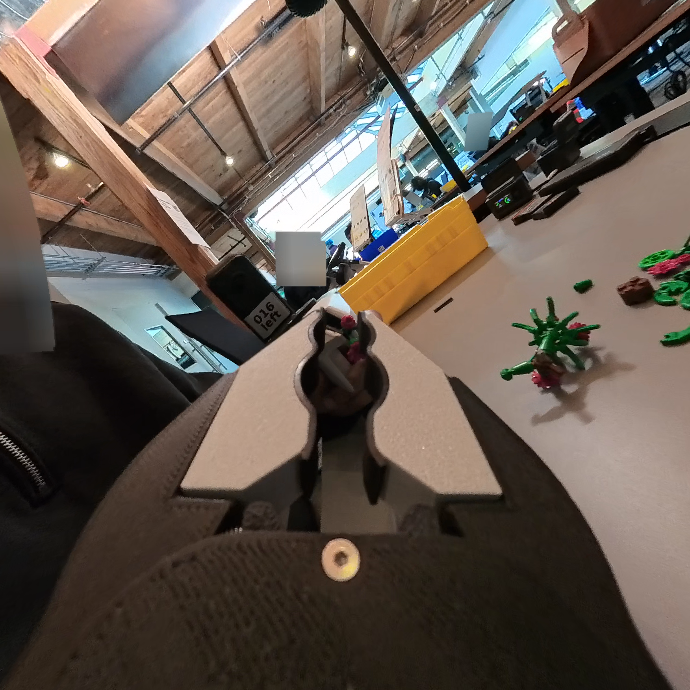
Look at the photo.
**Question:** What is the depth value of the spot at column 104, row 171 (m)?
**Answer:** 1.804 m

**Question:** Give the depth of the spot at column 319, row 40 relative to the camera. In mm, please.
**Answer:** 3936 mm

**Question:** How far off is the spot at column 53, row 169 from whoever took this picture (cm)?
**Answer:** 318.7 cm

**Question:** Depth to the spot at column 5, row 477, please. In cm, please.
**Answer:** 20.5 cm

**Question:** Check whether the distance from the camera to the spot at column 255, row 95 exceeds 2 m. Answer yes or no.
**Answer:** yes

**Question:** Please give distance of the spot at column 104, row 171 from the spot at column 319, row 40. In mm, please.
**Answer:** 3710 mm

